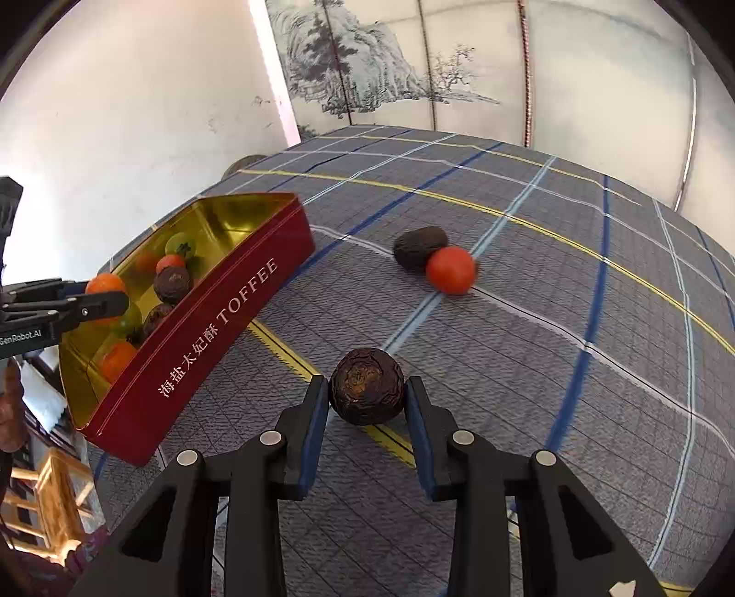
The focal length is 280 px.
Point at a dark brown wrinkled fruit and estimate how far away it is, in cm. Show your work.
Pixel: (368, 387)
Endpoints: (366, 425), (368, 348)
Span in the image = sqrt((368 - 366)^2 + (425 - 348)^2) = 77 px
Physical span: about 3.2 cm
Distance = focal length * physical span / span in the image = 280 * 3.2 / 77 = 11.6 cm
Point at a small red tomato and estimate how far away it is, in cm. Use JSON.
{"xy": [450, 269], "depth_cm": 16.1}
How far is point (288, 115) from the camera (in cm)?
144.1
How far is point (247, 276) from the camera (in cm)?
17.5
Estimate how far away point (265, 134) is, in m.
1.459
